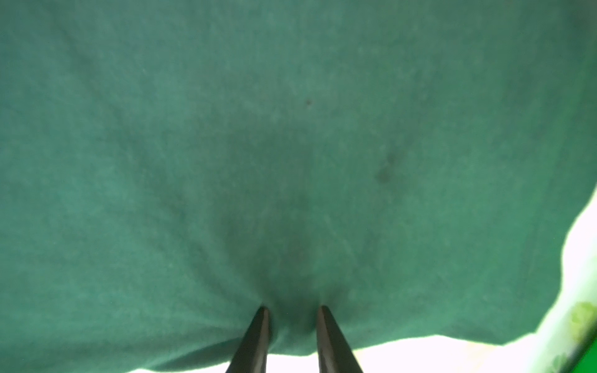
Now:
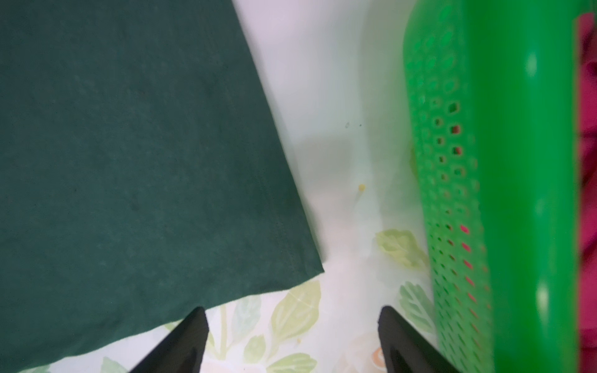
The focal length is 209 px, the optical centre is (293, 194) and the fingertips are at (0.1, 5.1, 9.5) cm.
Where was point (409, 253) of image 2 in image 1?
[583, 328]
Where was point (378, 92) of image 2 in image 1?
out of view
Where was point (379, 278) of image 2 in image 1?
[547, 345]
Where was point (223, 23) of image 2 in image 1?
out of view
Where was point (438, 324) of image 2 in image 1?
out of view
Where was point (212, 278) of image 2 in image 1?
[419, 307]
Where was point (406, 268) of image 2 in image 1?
[571, 341]
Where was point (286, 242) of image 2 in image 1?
[528, 292]
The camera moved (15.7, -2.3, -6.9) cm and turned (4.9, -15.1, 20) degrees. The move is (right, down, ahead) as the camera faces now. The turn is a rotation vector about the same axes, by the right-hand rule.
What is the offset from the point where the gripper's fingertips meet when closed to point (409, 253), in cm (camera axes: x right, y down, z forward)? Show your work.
Match in image 1: (583, 328)
Lens distortion: small
Corrected for the turn = (583, 328) rotated by (-4.9, 15.1, -20) degrees = (956, 253)
Disparity in x = 956 − 409 = 547 px
Pixels from centre = 956 − 293 = 663 px
Depth = (focal length × move right − pixels from centre × move ahead) / disparity = (209 × 15.7 − 663 × (-6.9)) / 547 = (3281.3 − (-4574.7)) / 547 = 7856 / 547 = 14.4 cm
Right of the camera ≈ 8.0 cm
Down from the camera ≈ 3.8 cm
From the fingertips = (right, down, depth) − fingertips = (8.0, 3.8, 14.4) − (0.1, 5.1, 9.5) = (7.9, -1.3, 4.9) cm
Between the fingers? no
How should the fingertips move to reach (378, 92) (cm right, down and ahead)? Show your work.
Match in image 1: out of view, so can't triangulate
Depth ≈ 12.6 cm
Right of the camera ≈ 5.1 cm
Down from the camera ≈ -5.8 cm
From the fingertips = (right, down, depth) − fingertips = (5.1, -5.8, 12.6) − (0.1, 5.1, 9.5) = (5.0, -10.9, 3.1) cm
Between the fingers? no
